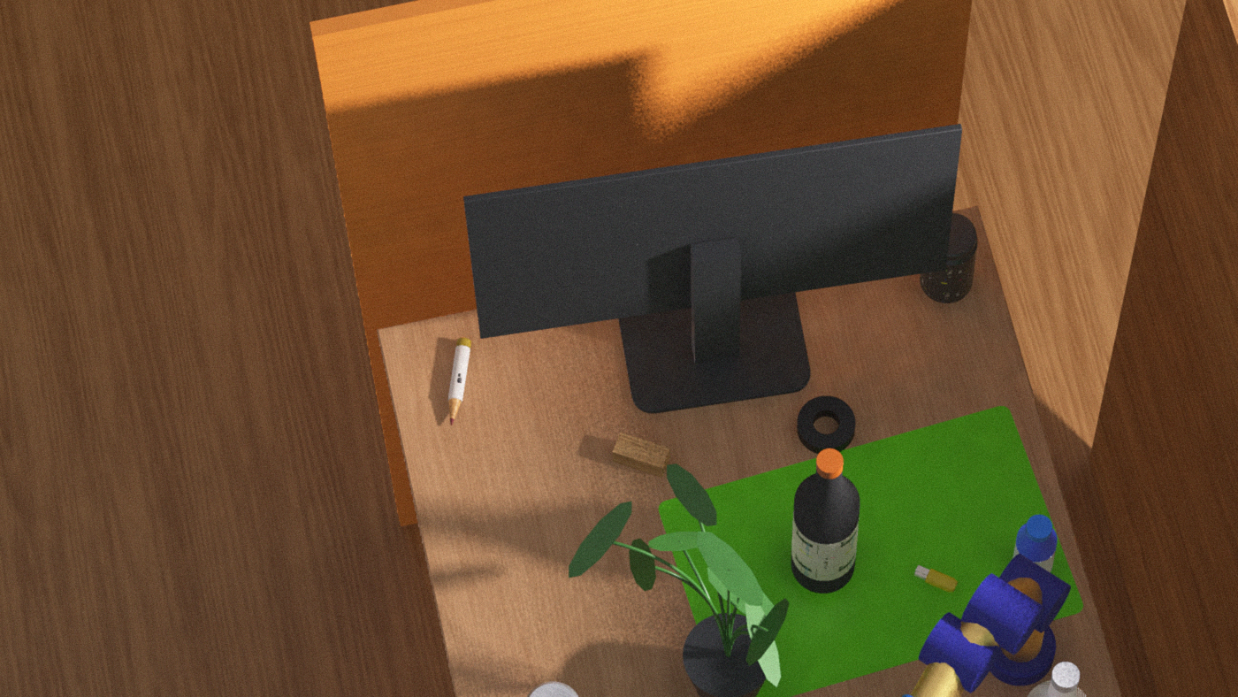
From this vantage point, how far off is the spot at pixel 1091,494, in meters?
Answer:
5.74
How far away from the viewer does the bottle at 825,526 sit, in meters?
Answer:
4.52
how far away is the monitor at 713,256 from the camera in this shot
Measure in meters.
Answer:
4.58
